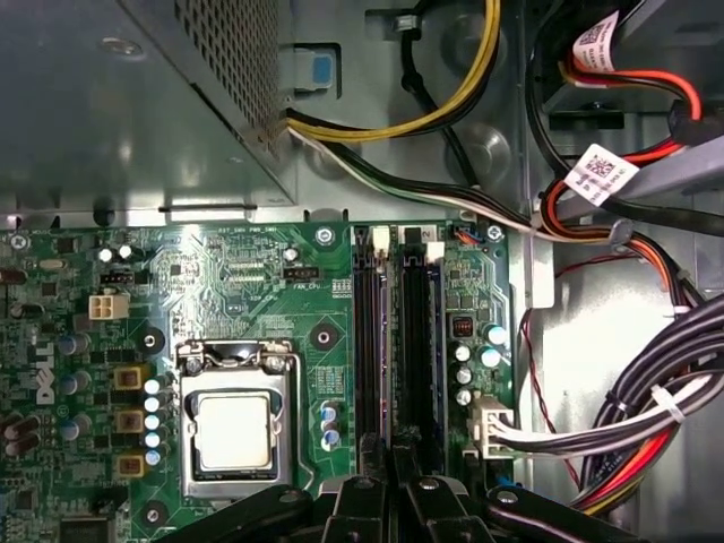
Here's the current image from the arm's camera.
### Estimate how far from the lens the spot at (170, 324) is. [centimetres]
Around 19.3 cm

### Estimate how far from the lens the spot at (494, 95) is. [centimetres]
Around 20.4 cm

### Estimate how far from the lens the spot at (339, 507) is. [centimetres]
Around 9.2 cm

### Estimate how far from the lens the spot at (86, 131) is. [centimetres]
Around 10.1 cm

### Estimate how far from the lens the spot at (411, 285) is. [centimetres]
Around 18.0 cm

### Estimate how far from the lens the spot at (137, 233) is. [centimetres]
Around 19.4 cm

